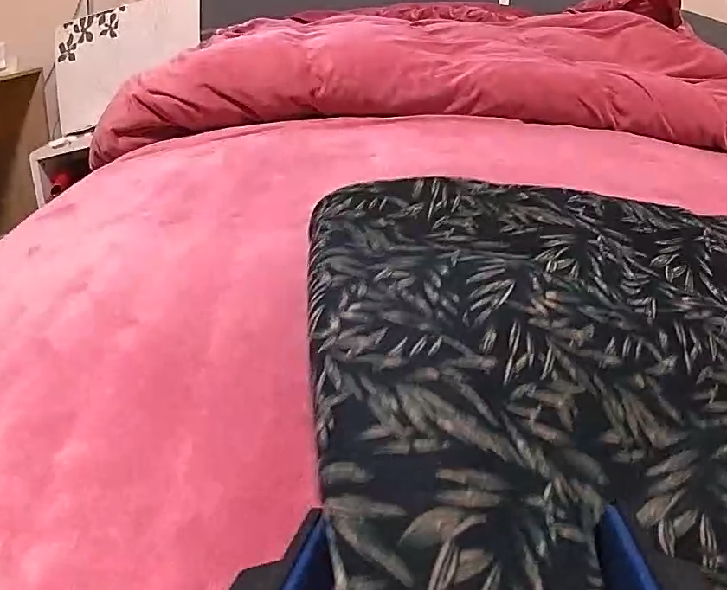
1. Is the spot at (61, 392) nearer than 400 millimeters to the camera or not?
Yes.
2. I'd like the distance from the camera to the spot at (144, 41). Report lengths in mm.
Approximately 1477 millimeters.
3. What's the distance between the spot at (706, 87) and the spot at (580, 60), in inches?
Approximately 12.4 inches.
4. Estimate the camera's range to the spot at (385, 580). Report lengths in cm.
Approximately 8.8 centimeters.
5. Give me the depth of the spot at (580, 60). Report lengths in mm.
Approximately 1074 millimeters.
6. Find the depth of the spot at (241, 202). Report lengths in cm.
Approximately 45.6 centimeters.
